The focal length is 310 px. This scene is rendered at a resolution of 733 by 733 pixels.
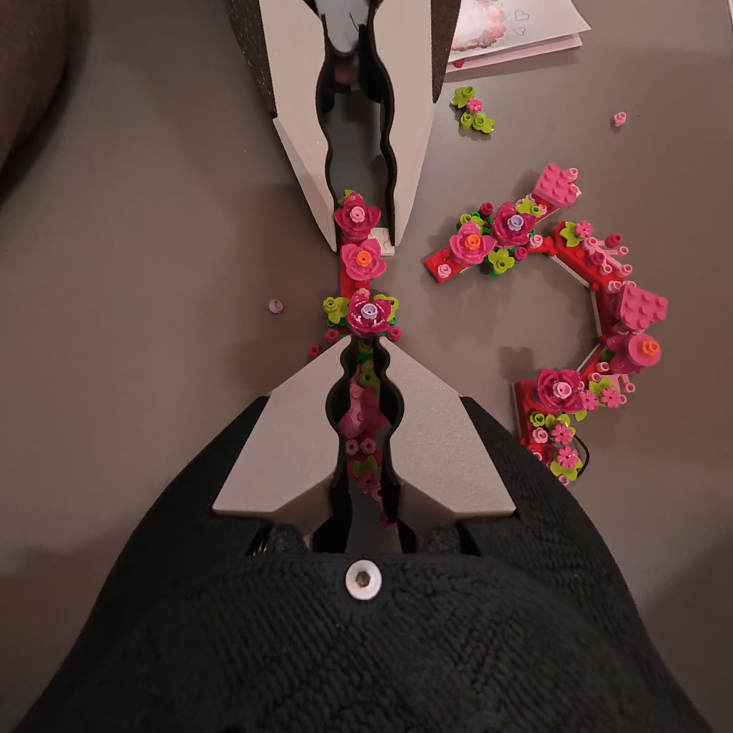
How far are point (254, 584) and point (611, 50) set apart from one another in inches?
14.44

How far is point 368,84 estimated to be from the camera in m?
0.164

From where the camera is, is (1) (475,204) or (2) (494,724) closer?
(2) (494,724)

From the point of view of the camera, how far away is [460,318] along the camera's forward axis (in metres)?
0.179

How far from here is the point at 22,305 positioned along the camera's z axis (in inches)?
6.68

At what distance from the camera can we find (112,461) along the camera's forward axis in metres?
0.157

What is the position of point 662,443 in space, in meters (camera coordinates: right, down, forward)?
(0.162, 0.042, 0.169)

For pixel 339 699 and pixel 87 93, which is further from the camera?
pixel 87 93

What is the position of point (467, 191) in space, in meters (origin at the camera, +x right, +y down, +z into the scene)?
(0.064, -0.110, 0.194)

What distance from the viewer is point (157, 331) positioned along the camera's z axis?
0.559 feet

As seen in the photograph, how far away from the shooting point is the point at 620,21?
225mm

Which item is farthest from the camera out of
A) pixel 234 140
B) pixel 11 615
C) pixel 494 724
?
pixel 234 140

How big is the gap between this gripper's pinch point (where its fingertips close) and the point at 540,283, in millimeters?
115

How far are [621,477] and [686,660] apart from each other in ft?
0.283

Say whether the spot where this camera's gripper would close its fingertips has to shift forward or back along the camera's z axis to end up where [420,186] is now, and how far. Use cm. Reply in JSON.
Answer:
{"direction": "forward", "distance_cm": 4.1}

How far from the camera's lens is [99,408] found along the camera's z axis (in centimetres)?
16.1

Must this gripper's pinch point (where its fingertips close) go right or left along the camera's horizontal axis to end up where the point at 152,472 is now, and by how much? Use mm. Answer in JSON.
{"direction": "left", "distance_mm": 109}

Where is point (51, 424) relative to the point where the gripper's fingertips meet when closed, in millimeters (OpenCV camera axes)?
(-162, 44, 6)

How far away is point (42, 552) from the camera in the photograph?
0.148m

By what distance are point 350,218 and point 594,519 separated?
20.2 cm

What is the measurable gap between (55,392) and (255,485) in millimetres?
167

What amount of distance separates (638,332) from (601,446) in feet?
0.210

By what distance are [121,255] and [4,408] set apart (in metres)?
0.099

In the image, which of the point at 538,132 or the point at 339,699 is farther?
the point at 538,132

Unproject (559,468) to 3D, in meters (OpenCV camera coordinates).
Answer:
(0.093, 0.049, 0.148)

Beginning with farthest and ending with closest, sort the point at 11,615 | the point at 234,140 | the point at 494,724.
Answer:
1. the point at 234,140
2. the point at 11,615
3. the point at 494,724

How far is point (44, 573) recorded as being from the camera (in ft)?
0.478
